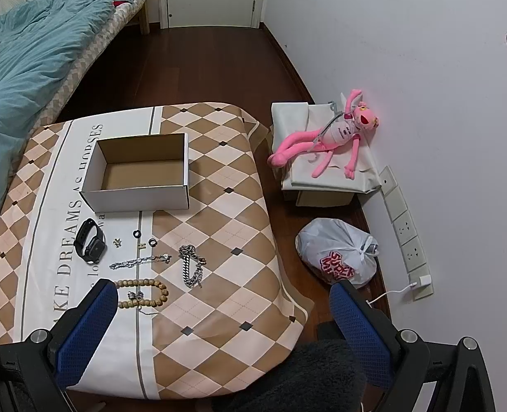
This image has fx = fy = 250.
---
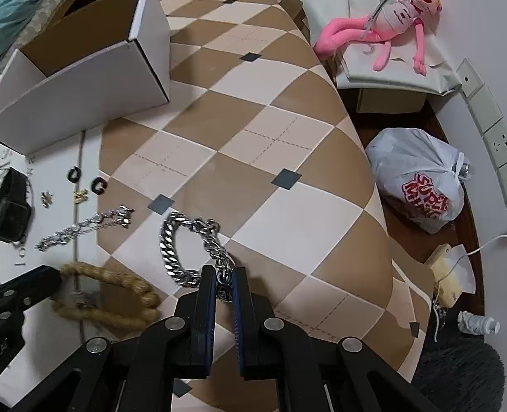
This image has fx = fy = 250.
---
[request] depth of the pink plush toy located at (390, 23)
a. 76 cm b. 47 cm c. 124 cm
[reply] b. 47 cm
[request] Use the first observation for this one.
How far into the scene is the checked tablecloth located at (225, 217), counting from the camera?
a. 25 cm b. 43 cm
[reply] b. 43 cm
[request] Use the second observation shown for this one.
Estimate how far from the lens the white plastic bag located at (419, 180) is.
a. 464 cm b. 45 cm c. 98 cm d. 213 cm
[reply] b. 45 cm
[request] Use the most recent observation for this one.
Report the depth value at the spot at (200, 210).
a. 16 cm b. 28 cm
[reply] a. 16 cm
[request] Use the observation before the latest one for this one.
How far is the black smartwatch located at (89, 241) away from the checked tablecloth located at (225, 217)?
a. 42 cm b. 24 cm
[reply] b. 24 cm
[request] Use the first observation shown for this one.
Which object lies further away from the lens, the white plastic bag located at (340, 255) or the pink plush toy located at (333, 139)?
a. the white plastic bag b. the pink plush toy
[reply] b. the pink plush toy
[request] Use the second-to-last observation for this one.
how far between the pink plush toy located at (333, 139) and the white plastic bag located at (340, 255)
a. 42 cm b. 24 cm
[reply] a. 42 cm
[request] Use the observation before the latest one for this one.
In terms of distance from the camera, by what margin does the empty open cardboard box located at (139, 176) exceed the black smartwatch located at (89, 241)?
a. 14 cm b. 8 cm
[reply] b. 8 cm
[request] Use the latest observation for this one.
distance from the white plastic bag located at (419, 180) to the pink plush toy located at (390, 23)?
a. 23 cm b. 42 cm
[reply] b. 42 cm
